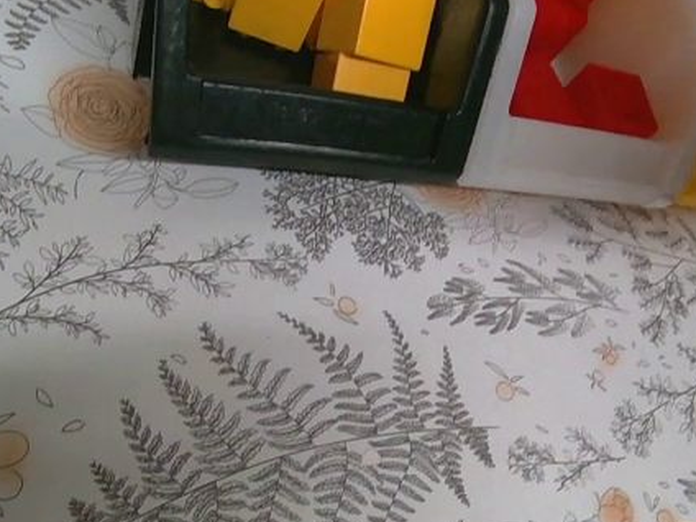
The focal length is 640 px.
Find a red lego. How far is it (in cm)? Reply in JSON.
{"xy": [611, 100], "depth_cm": 28.6}
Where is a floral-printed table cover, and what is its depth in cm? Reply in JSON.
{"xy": [322, 445], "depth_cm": 22.0}
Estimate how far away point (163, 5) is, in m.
0.187
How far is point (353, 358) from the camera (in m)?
0.238
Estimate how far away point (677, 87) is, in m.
0.287
